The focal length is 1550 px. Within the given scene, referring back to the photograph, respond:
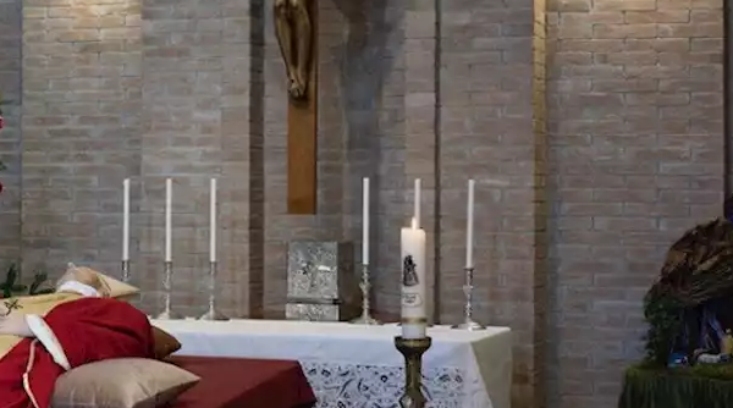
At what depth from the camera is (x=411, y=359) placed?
493 centimetres

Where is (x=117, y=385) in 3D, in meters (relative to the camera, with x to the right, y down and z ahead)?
(-0.66, 0.48, 4.07)

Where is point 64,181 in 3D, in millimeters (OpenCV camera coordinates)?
(-1606, -120, 8137)

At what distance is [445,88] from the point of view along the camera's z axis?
7.38 metres

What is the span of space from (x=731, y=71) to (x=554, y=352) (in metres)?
1.59

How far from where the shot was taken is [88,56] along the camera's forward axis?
26.6ft

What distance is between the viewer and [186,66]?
7645 mm

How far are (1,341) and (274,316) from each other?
11.4 feet

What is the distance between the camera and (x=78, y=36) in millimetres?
8107

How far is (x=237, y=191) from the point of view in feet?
24.8

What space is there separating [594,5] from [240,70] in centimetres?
174

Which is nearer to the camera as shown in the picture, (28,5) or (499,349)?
(499,349)

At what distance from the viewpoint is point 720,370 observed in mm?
6371

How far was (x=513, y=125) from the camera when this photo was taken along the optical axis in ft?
23.9

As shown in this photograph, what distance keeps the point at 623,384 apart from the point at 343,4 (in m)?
2.41

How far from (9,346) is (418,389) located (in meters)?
1.45

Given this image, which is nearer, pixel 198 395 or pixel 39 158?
pixel 198 395

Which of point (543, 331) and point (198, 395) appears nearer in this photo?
point (198, 395)

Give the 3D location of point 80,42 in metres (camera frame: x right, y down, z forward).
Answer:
(-1.52, -0.86, 8.11)

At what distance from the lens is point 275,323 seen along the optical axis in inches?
270

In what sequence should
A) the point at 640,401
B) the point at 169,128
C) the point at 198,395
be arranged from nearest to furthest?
1. the point at 198,395
2. the point at 640,401
3. the point at 169,128

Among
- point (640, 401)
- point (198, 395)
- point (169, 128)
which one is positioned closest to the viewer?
point (198, 395)

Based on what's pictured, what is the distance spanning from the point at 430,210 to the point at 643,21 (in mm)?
1344
